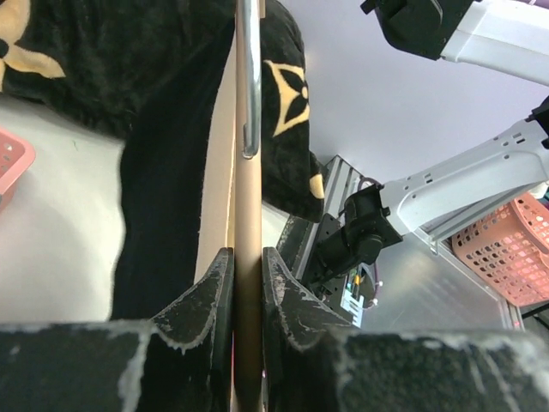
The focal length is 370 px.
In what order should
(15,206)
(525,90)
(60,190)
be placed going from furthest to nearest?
(525,90), (60,190), (15,206)

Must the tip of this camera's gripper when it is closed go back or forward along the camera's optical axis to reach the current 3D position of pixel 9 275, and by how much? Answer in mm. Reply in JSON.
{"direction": "forward", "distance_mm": 190}

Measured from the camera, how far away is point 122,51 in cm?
42.4

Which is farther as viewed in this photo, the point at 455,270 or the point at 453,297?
the point at 455,270

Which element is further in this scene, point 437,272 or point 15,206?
point 437,272

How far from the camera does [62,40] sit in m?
0.40

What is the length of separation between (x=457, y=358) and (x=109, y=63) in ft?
1.57

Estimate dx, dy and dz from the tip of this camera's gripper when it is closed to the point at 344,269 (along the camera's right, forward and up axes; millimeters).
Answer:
(116, 422, -78)

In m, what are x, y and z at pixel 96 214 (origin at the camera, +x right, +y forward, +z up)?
(-0.212, 0.427, -0.010)

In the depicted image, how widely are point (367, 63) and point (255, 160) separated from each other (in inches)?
26.10

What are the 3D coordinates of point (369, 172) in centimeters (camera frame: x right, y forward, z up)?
(21.5, 86.0, 7.5)

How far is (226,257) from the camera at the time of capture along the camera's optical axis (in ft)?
0.41

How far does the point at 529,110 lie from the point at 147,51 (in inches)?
26.60

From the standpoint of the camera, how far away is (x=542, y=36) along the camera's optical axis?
32.8 centimetres

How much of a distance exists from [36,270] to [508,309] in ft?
3.14

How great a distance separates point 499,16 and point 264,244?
38.5cm

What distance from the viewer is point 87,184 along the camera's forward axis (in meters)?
0.44

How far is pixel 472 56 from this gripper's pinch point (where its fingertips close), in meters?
0.31

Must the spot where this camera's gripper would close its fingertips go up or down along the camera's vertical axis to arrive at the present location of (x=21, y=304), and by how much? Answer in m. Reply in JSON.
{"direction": "down", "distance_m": 0.073}

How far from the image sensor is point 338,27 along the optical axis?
0.70 metres

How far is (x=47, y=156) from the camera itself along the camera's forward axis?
16.98 inches

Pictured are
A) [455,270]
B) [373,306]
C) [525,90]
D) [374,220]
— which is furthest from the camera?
[455,270]

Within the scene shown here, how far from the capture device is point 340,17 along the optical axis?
691mm

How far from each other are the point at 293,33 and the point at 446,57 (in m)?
0.34

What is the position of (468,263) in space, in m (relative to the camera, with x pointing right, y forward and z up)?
(0.446, 0.875, -0.134)

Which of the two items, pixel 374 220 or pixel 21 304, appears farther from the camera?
pixel 374 220

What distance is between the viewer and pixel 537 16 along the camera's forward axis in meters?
0.32
